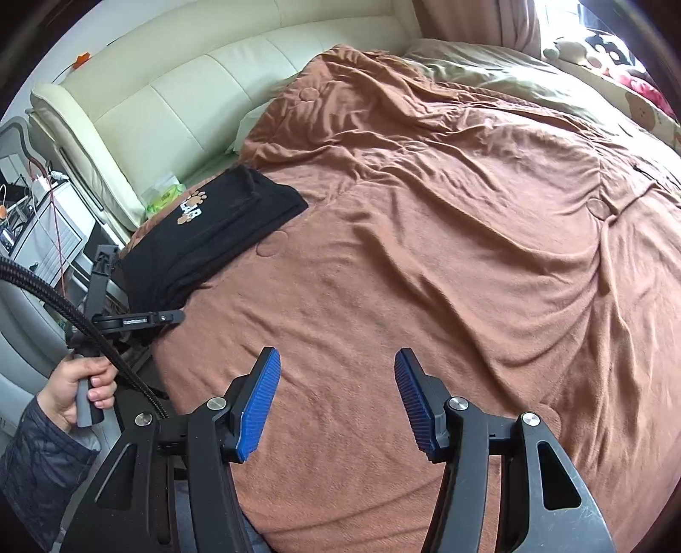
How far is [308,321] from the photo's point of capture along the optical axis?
0.32 metres

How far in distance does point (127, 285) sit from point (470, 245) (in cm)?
61.2

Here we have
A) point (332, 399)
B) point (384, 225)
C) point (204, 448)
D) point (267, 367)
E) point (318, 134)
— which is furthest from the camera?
point (318, 134)

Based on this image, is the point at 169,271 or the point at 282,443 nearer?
the point at 282,443

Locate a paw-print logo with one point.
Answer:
(192, 209)

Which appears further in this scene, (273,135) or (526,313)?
(273,135)

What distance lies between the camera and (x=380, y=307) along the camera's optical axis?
12.30 inches

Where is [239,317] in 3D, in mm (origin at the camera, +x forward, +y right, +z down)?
(345, -134, 38)

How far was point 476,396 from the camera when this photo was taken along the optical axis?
0.726ft

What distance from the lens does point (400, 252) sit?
0.35 metres

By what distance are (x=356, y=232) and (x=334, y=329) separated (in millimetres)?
159

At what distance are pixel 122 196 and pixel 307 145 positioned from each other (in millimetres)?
578

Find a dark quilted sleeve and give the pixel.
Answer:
(38, 464)

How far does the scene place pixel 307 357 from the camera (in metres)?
0.29

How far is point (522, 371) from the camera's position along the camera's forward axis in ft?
0.73

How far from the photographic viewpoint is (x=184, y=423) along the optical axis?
67 millimetres

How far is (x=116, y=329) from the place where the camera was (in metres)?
0.24

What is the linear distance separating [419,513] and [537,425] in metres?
0.18

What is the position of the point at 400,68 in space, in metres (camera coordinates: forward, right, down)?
(0.615, 0.187, -0.679)
